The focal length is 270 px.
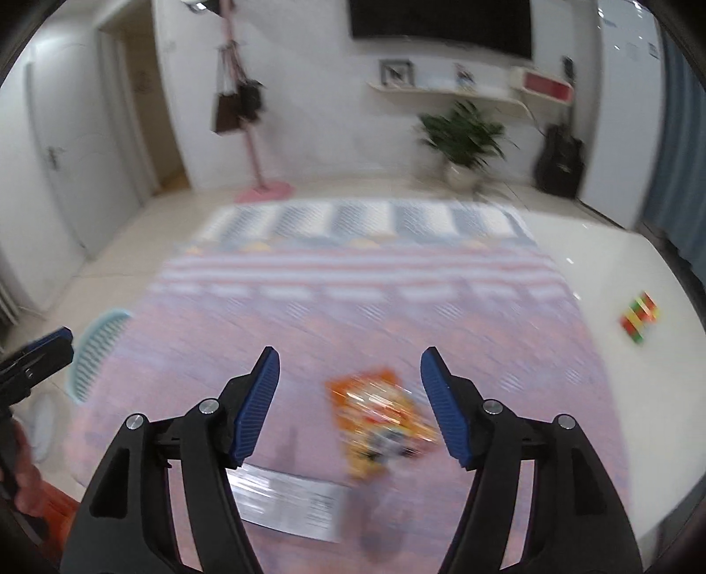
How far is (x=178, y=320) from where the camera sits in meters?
0.357

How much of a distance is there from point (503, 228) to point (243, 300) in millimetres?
487

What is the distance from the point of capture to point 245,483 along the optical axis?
19.7cm

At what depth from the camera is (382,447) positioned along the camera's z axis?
21.9cm

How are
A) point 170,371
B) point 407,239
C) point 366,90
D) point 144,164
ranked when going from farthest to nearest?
point 144,164, point 366,90, point 407,239, point 170,371

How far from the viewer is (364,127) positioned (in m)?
1.450

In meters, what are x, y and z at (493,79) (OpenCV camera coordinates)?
(0.841, -1.240, 1.102)

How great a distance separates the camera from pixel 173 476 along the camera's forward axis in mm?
193

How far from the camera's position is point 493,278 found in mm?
370

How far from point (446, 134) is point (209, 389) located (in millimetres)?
1483

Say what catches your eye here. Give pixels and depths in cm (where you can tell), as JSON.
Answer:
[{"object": "pink coat stand", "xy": [260, 184], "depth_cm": 154.1}, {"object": "orange snack bag", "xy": [380, 415], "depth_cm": 24.5}, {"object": "basket", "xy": [95, 353]}, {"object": "colourful cube", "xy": [640, 318]}, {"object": "dark guitar", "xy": [558, 164], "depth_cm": 129.1}, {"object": "potted plant", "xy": [463, 141], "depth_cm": 116.7}]

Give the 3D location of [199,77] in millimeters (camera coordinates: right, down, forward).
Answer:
(-1004, -1375, 1163)

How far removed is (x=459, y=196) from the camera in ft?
4.660

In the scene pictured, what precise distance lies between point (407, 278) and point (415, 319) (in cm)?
7.5

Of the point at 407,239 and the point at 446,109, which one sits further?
the point at 446,109

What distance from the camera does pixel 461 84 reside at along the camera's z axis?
3.754 feet

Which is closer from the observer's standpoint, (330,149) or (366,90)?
(366,90)

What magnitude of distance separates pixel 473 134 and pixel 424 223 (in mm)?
982
